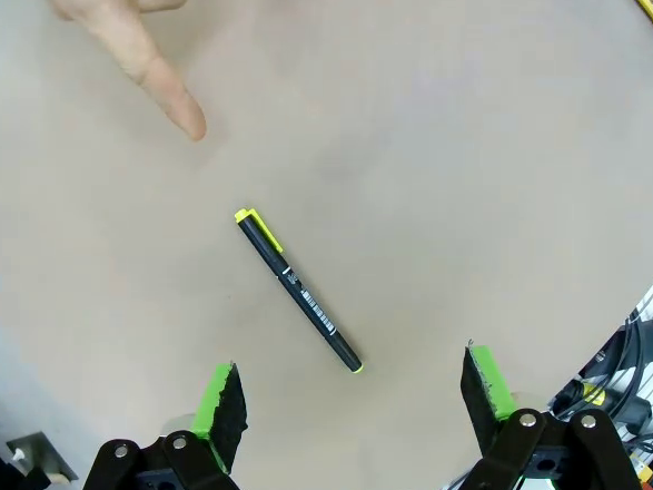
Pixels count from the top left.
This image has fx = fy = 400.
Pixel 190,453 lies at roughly 9.1 cm from the camera.
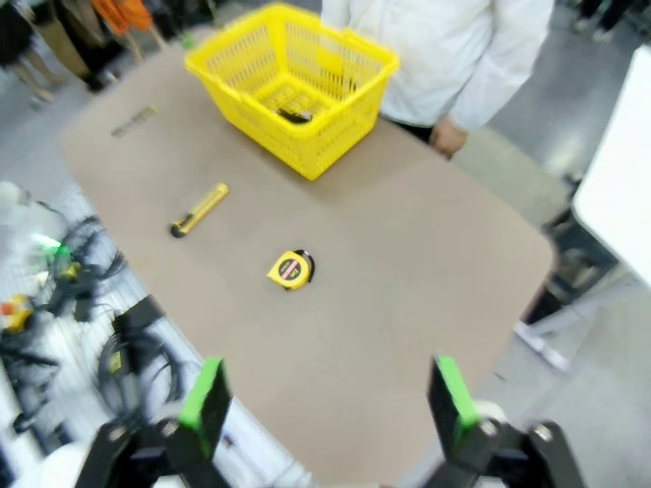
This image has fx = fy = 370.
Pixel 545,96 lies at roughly 200.5 cm from the camera.
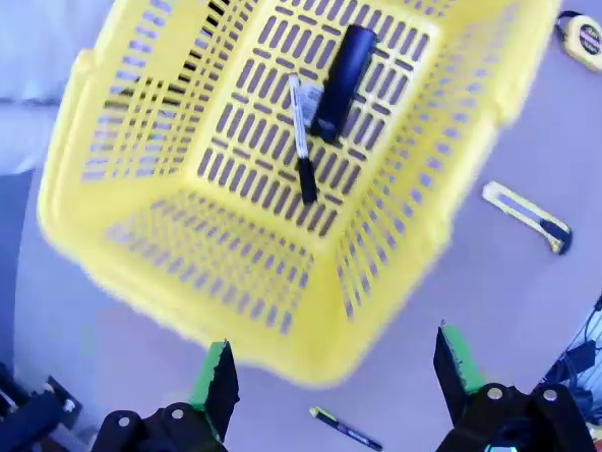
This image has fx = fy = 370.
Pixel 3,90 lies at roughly 30.6 cm from the camera.
